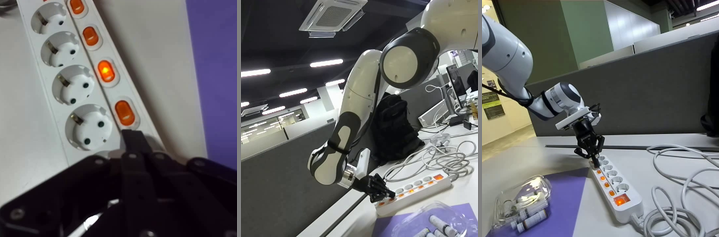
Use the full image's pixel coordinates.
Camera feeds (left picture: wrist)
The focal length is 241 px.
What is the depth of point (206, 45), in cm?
22.3
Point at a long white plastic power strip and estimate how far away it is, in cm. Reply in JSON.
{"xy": [99, 98], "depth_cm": 18.6}
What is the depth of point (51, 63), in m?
0.219
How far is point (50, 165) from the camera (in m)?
0.235
